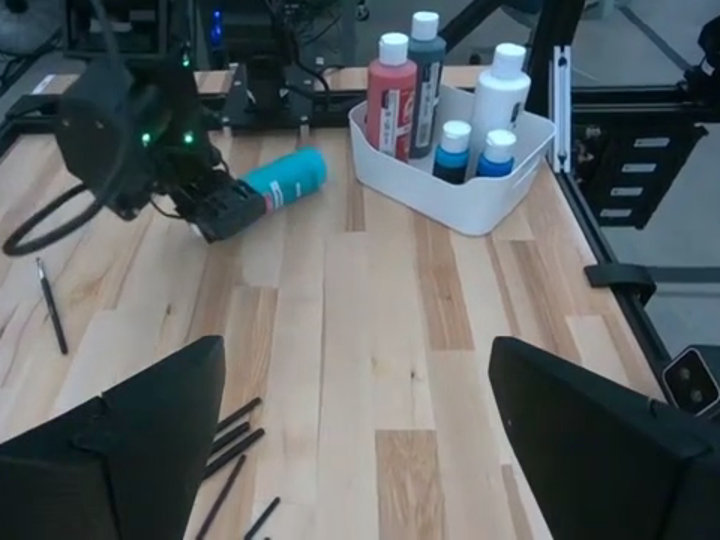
> From the camera's view, a person staring at the white bottle @ (503, 87) hears 'look at the teal paint bottle @ (288, 179)'. Which way do they turn, right or left?
left
> Would a left-to-right scan of this photo reach the teal paint bottle @ (288, 179) before the white bottle @ (503, 87)?
yes
> Of the gripper's right or left sides in the wrist camera view, which one lacks the red bottle @ (392, 69)?
left
